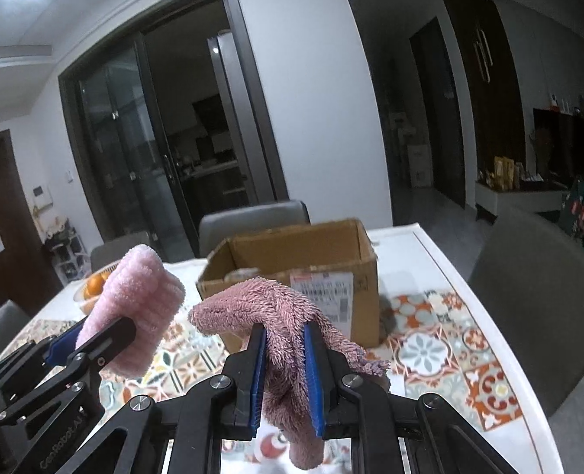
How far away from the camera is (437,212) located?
97.74 inches

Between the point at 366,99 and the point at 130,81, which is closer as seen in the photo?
the point at 366,99

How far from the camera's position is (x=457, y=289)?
0.410 metres

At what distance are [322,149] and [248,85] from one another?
55.2 cm

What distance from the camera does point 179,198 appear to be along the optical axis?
66.26 inches

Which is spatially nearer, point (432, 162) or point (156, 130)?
point (156, 130)

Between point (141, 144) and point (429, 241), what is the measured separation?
181.3cm

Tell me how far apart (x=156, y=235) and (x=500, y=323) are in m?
2.069

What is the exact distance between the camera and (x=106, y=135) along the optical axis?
1.546 m

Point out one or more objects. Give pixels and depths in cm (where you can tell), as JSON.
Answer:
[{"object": "darker pink cloth", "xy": [280, 321], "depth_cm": 11.8}, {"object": "cardboard box", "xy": [302, 261]}]

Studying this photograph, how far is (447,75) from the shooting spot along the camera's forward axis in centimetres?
200.3

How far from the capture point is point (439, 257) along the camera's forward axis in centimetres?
51.5

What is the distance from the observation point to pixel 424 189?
321.2 cm

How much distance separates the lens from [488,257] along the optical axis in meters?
0.442

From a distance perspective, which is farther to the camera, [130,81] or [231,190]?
[231,190]

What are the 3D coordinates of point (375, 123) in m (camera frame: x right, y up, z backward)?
(0.449, 0.621, -1.308)

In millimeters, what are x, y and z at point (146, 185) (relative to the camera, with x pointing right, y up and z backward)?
(-1043, 392, -1698)

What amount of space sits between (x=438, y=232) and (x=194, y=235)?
2.007 meters
